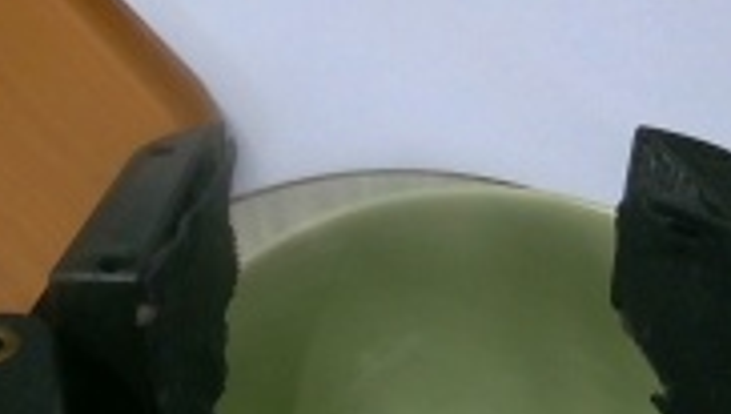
As for the surface at (198, 6) and the surface at (102, 182), the farther away is the surface at (198, 6).
Seen from the camera, the surface at (351, 122) lies at a depth of 233 mm.
In this image, the depth of the surface at (712, 54) is roughly 266 mm.
Comparing the surface at (528, 138) and the surface at (688, 2), the more distant object is the surface at (688, 2).
Seen from the camera, the surface at (194, 403) lies at a depth of 82 mm.
